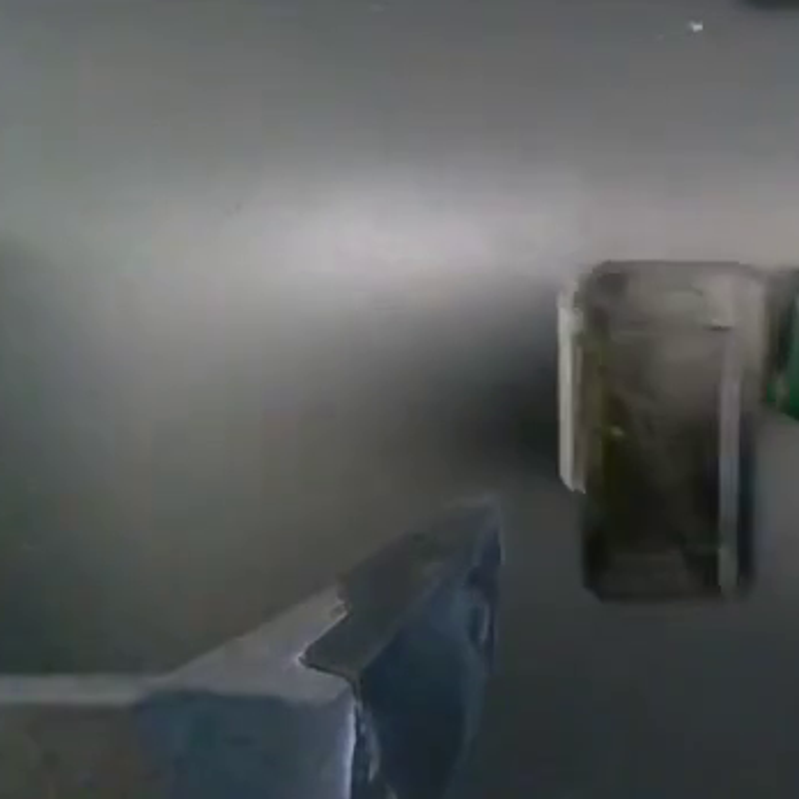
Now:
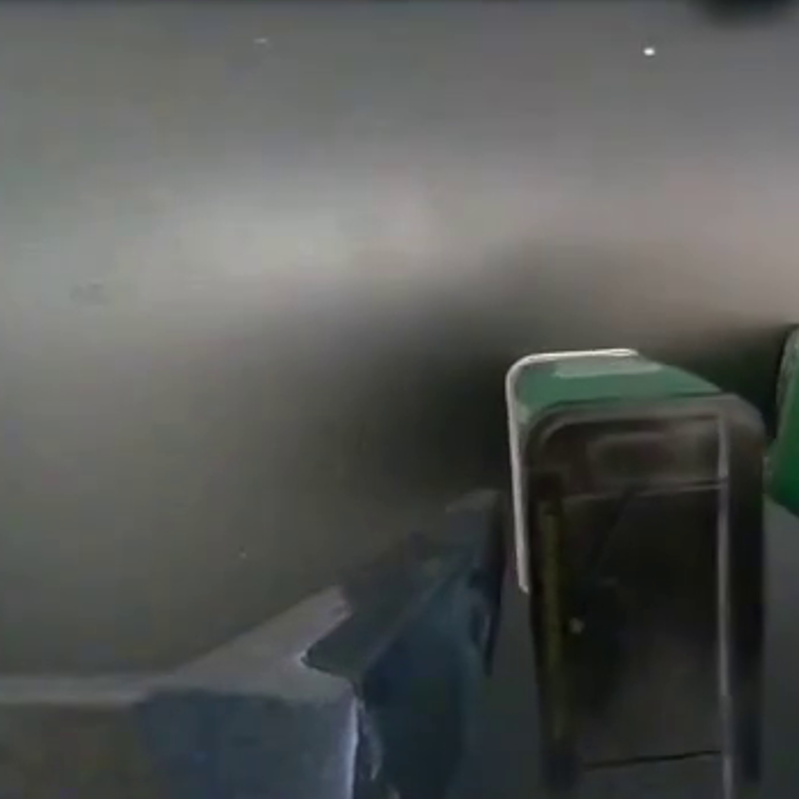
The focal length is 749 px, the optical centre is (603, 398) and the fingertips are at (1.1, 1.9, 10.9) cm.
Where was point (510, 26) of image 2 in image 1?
[580, 8]
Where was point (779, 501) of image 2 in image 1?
[784, 412]
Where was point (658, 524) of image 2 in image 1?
[680, 364]
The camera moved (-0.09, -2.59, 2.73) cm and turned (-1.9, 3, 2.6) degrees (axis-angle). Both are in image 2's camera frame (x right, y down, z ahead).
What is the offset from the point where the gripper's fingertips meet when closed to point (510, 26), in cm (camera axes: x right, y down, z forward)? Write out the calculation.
In image 1: (580, 8)
Lens distortion: small
Without the rotation = (580, 8) rotated by (1.9, -3, -2.6) degrees = (521, -23)
Shift in y = -23 − 26 = -49 px
Pixels from centre = -23 − 398 = -421 px
Depth = (focal length × move down − pixels from centre × move ahead) ÷ shift = (749 × (-2.59) − (-421) × 2.73) ÷ (-49) = (-1939.91 − (-1149.33)) ÷ (-49) = -790.58 ÷ (-49) = 16.1 cm
Right of the camera = (x − centre x) × depth ÷ focal length = (510 − 603) × 16.1 ÷ 749 = -2.0 cm
Down from the camera = (y − centre y) × depth ÷ focal length = (26 − 398) × 16.1 ÷ 749 = -8.0 cm
From the fingertips = (right, down, depth) − fingertips = (-2.0, -8.0, 16.1) − (1.1, 1.9, 10.9) = (-3.1, -9.9, 5.2) cm
Between the fingers? no
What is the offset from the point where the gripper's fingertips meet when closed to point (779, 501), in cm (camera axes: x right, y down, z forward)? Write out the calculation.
In image 1: (784, 412)
Lens distortion: small
Without the rotation = (784, 412) rotated by (1.9, -3, -2.6) degrees = (743, 380)
Shift in y = 380 − 501 = -121 px
Pixels from centre = 380 − 398 = -18 px
Depth = (focal length × move down − pixels from centre × move ahead) ÷ shift = (749 × (-2.59) − (-18) × 2.73) ÷ (-121) = (-1939.91 − (-49.14)) ÷ (-121) = -1890.77 ÷ (-121) = 15.6 cm
Right of the camera = (x − centre x) × depth ÷ focal length = (779 − 603) × 15.6 ÷ 749 = 3.7 cm
Down from the camera = (y − centre y) × depth ÷ focal length = (501 − 398) × 15.6 ÷ 749 = 2.1 cm
From the fingertips = (right, down, depth) − fingertips = (3.7, 2.1, 15.6) − (1.1, 1.9, 10.9) = (2.6, 0.2, 4.7) cm
Between the fingers? no
